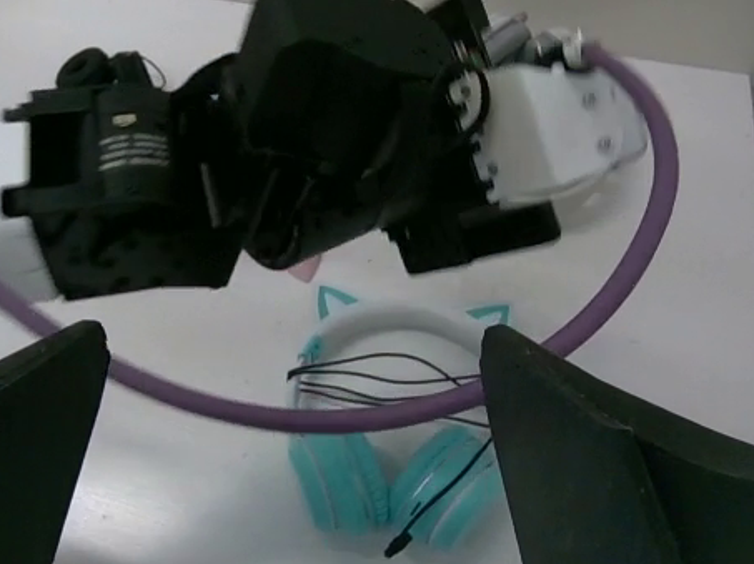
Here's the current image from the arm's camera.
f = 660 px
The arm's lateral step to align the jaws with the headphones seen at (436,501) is 9 cm right.
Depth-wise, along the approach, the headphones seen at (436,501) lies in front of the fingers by 7 cm.
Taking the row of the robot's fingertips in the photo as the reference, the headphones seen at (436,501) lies below it.
